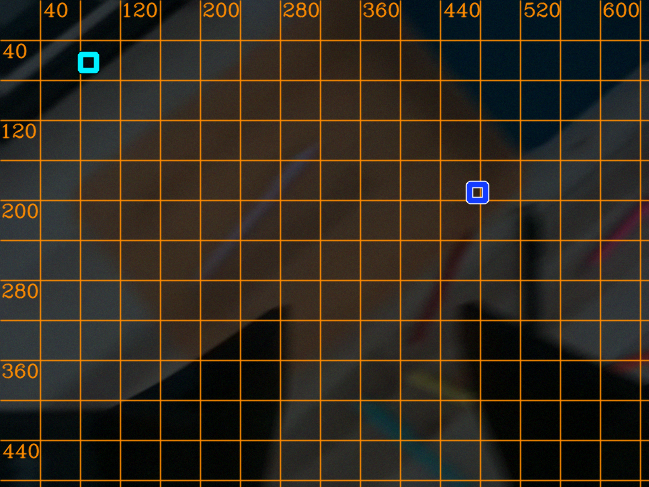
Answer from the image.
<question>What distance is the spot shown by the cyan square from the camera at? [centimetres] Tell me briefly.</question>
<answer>About 35.3 centimetres.</answer>
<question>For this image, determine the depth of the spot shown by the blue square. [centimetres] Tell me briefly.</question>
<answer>Around 34.8 centimetres.</answer>
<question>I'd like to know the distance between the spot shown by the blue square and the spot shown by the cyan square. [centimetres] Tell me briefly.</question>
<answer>My estimate is 32.9 centimetres.</answer>
